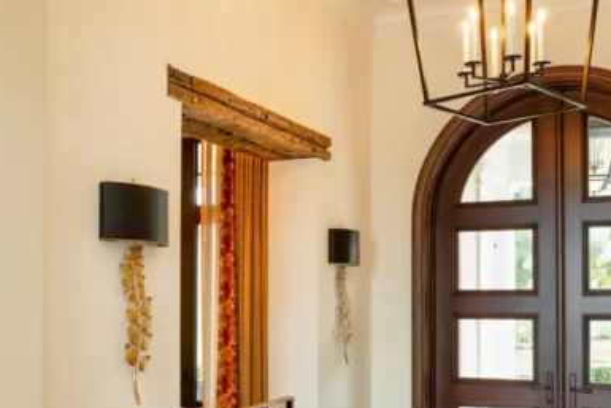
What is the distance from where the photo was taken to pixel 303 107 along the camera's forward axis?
5.09 meters

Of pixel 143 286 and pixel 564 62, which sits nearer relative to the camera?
pixel 143 286

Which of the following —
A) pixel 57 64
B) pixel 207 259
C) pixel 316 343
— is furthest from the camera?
pixel 207 259

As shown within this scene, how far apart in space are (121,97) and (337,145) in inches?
92.7

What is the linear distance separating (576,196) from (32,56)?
4.02 metres

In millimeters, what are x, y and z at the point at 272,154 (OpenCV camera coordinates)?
(-212, -304, 5218)

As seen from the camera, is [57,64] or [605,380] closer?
[57,64]

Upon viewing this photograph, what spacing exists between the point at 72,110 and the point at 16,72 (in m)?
0.40

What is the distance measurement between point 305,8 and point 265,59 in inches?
28.1

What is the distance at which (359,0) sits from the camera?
19.1 ft

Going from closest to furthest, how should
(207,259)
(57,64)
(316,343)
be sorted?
(57,64) → (316,343) → (207,259)

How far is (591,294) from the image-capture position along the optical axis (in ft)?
18.0

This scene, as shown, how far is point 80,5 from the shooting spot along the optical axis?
3.19 metres

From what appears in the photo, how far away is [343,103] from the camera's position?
5.67m

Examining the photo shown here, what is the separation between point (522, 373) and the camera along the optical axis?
18.5ft

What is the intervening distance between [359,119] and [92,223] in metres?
3.10

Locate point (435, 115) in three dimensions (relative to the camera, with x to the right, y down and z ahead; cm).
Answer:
(97, -64, 597)

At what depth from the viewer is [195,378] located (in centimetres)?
600

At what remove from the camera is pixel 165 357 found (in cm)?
352

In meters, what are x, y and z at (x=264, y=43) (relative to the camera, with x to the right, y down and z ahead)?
(-0.23, -0.89, 4.66)

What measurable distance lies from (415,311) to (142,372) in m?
2.88

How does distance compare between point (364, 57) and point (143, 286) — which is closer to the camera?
point (143, 286)

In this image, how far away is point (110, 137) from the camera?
3.30m
